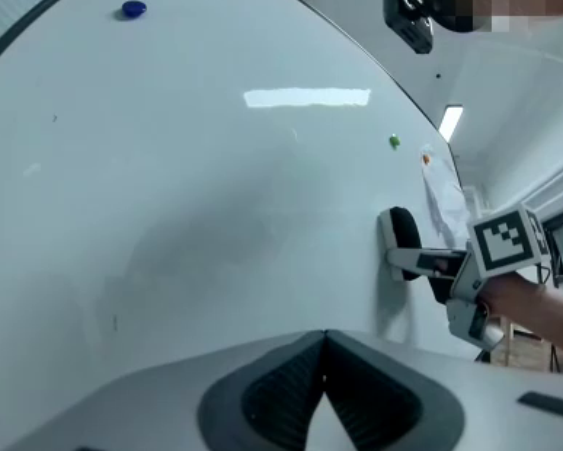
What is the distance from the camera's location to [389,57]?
2103 millimetres

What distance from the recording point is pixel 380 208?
33.1 centimetres

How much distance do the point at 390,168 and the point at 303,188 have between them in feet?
0.796

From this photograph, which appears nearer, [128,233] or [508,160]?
[128,233]

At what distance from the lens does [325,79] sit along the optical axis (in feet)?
1.165

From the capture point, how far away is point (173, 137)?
19.4 centimetres

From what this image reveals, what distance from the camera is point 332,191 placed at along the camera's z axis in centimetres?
28.2

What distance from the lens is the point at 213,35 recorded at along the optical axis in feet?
0.810

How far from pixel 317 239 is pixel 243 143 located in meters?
0.134

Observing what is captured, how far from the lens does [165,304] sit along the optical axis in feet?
0.517

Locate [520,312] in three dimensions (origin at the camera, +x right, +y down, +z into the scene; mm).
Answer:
(272, 105, 155)

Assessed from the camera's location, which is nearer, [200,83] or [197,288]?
[197,288]

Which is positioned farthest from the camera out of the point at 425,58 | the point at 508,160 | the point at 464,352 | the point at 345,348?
the point at 508,160

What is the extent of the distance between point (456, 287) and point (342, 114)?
1.065ft

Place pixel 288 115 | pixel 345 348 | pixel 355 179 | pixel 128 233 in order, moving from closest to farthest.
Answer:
1. pixel 345 348
2. pixel 128 233
3. pixel 288 115
4. pixel 355 179

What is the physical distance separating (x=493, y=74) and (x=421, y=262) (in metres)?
3.421

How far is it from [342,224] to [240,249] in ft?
0.458

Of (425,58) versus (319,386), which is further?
(425,58)

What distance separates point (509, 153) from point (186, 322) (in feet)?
14.743

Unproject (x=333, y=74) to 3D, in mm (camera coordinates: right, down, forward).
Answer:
(94, -301, 377)

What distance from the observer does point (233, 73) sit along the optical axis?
24.9 cm

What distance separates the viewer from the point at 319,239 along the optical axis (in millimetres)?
249

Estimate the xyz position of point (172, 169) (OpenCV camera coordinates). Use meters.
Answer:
(-0.097, -0.048, 0.187)
